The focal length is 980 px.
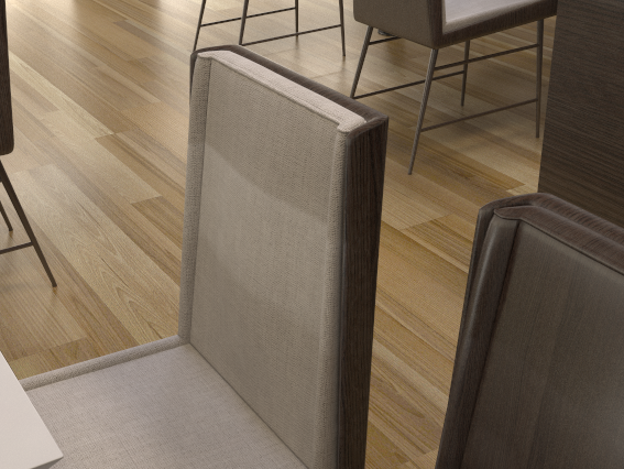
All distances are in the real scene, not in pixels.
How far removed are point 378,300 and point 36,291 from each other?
873 millimetres

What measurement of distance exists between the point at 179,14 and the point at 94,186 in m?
2.06

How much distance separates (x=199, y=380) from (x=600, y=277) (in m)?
0.73

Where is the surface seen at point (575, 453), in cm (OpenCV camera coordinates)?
(21, 18, 82)

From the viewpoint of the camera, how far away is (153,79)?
3.97m

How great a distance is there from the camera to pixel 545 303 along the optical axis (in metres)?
0.83

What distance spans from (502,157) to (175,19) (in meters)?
2.20

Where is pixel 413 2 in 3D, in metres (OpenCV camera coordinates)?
(0.30, -0.69, 2.94)

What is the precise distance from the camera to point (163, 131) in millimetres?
3456

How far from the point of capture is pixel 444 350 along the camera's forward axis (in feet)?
7.38

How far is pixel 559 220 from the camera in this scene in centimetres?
83

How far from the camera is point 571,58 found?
7.05 feet

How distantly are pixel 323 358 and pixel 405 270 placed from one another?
1475 millimetres

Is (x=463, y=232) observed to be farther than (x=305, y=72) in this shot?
No

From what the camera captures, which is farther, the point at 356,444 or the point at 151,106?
the point at 151,106

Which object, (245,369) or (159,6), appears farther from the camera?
(159,6)

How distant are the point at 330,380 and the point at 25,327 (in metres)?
1.39

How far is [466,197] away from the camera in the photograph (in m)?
2.96

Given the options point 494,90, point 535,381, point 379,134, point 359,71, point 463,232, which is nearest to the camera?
point 535,381

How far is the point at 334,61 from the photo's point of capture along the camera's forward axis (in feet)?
13.6

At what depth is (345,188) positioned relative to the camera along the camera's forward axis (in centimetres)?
103

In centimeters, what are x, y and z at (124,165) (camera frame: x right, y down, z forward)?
(-62, -23, 319)

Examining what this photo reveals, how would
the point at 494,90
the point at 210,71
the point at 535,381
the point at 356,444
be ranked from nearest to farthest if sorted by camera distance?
the point at 535,381 < the point at 356,444 < the point at 210,71 < the point at 494,90
